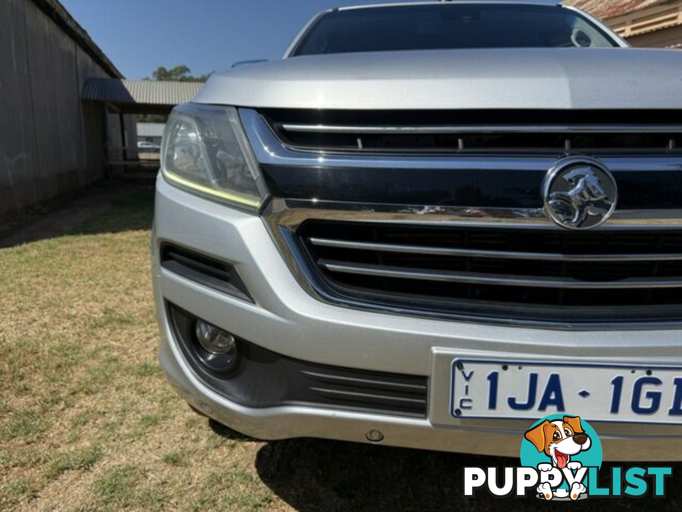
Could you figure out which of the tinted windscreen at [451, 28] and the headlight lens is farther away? The tinted windscreen
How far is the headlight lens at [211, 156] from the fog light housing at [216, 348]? Approx. 0.46 m
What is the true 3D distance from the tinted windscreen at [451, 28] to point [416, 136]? Approx. 1.37 m
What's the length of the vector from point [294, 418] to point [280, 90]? Approx. 0.74 m
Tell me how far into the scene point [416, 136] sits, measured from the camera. Approx. 1.74 m
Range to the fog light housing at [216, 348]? Approx. 1.92 m
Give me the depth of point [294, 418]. Approx. 1.76 m
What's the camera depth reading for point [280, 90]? Approx. 1.81 m
